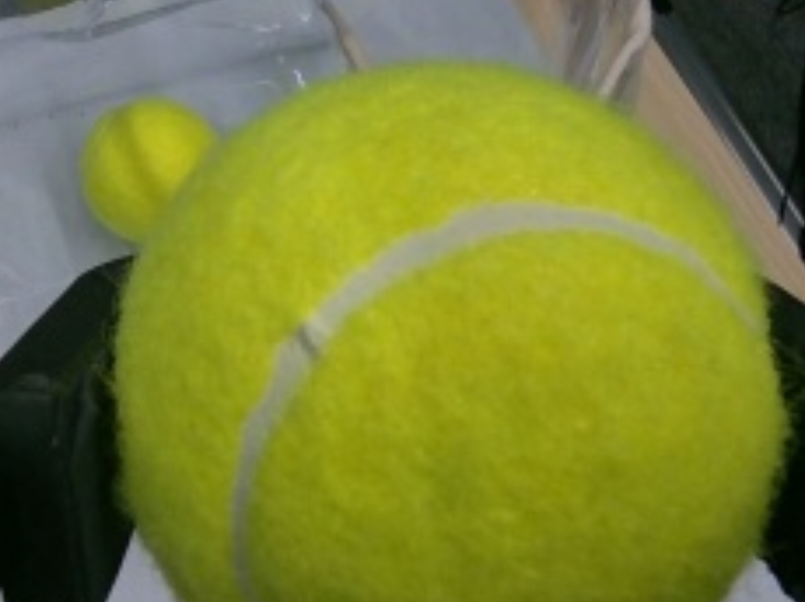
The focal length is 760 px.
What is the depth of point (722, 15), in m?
1.42
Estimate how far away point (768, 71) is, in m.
1.37
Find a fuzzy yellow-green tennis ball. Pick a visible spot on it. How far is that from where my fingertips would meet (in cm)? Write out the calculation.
Where the fingertips would meet: pixel (412, 302), depth ≈ 11.2 cm
Fuzzy yellow-green tennis ball: pixel (148, 141), depth ≈ 33.1 cm
Ahead = object depth - fingertip depth = 33.1 - 11.2 = 21.9 cm
Right of the fingertips ≈ -9.7 cm
Down from the fingertips ≈ -5.7 cm
Distance = √(ahead² + right² + down²) = √(21.9² + (-9.7)² + (-5.7)²) = 24.6 cm
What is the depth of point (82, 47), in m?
0.41
